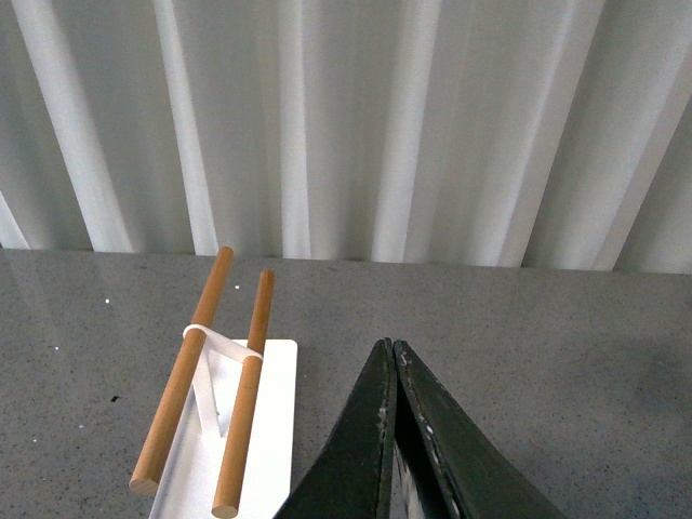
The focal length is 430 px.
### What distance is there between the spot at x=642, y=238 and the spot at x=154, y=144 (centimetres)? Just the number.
76.8

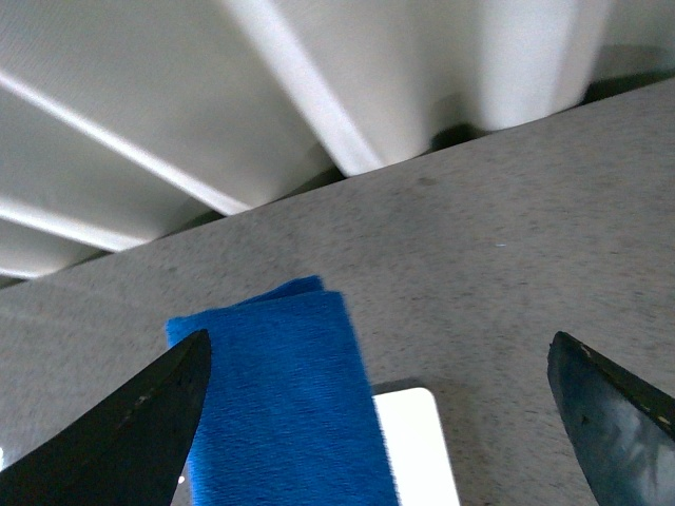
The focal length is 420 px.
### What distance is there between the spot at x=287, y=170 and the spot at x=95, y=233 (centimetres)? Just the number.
20.6

